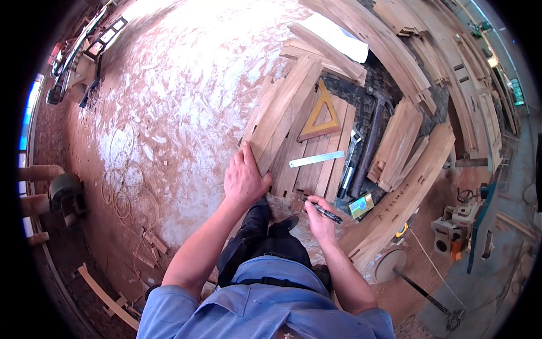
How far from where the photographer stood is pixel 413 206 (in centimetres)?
48.2

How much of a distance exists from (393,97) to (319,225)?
609 millimetres

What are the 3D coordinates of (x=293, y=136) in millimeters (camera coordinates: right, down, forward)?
(23, -108, 498)

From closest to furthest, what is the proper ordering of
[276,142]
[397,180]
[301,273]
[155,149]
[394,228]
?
[301,273]
[276,142]
[394,228]
[397,180]
[155,149]

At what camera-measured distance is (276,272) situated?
1.118ft

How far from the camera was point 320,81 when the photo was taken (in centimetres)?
49.3

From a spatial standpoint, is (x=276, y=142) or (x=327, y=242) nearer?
(x=327, y=242)

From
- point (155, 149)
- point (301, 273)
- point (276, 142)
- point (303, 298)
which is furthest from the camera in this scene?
point (155, 149)

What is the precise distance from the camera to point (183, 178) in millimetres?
1204

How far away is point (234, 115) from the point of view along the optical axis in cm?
121.3

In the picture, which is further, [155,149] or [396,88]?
[155,149]

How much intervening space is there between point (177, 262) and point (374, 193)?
62.5 centimetres

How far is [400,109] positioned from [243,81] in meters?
1.137

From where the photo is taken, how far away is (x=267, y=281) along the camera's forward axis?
30.5 centimetres

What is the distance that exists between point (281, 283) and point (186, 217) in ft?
4.023

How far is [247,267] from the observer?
37.5cm

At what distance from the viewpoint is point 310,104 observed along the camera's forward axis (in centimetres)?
49.8

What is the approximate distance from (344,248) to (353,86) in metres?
0.574

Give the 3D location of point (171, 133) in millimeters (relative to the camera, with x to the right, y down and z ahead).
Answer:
(-928, -324, 1174)

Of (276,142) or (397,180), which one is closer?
(276,142)

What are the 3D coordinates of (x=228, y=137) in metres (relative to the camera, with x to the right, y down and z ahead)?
(-0.419, -0.266, 1.220)

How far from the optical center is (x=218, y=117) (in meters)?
1.203

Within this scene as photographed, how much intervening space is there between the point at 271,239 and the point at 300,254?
127mm
